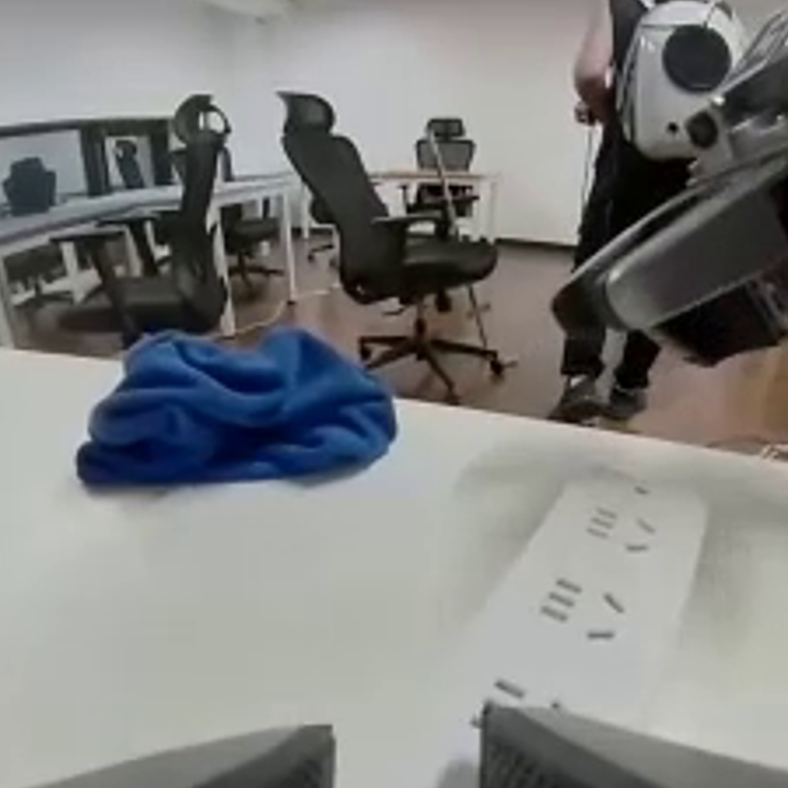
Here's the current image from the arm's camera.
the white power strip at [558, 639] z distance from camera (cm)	17.9
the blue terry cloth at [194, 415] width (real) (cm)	6.5
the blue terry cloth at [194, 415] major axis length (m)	0.152
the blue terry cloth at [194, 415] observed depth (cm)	24.2
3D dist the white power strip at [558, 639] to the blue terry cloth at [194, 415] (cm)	18.8
